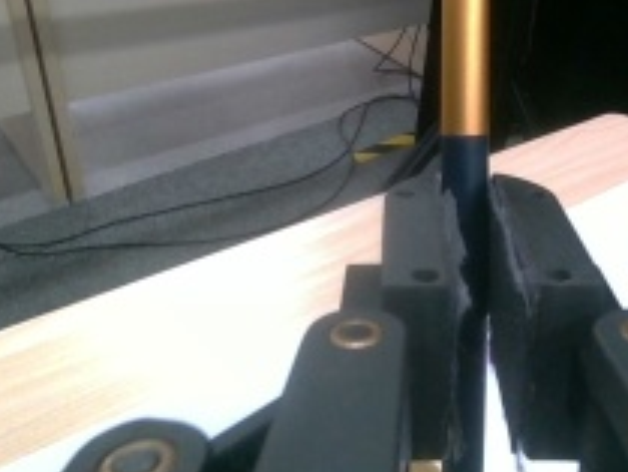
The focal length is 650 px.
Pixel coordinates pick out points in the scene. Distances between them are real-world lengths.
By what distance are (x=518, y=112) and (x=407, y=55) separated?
69.0 cm

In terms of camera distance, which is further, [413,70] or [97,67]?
[413,70]

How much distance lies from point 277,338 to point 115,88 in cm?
115.9

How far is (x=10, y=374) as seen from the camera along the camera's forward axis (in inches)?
14.03

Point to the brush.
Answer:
(464, 22)

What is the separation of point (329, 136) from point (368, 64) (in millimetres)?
404

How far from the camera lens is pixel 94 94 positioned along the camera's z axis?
138.1 centimetres

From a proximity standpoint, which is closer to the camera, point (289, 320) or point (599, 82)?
point (289, 320)

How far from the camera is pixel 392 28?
177.0cm

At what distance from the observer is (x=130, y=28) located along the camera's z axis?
1.34 meters

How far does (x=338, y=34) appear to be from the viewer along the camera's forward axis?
5.479ft

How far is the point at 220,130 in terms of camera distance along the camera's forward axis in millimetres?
1756

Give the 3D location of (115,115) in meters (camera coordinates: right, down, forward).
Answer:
(-0.487, -0.303, 1.687)

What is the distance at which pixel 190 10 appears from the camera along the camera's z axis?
1395 millimetres

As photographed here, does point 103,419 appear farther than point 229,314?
No

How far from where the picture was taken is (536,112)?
1.45 meters

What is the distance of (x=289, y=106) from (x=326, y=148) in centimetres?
20.0

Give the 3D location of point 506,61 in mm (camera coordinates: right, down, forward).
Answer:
(429, -389, 1392)
